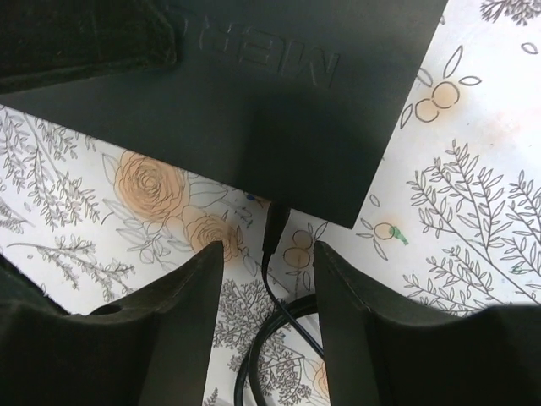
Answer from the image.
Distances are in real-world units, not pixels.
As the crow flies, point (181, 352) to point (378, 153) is 8.4 centimeters.
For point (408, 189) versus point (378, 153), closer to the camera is point (378, 153).
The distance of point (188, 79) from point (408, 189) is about 9.6 centimeters.
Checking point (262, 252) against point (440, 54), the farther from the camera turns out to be point (262, 252).
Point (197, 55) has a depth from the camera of 11.2 centimeters.
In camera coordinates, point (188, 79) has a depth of 11.5 centimeters.
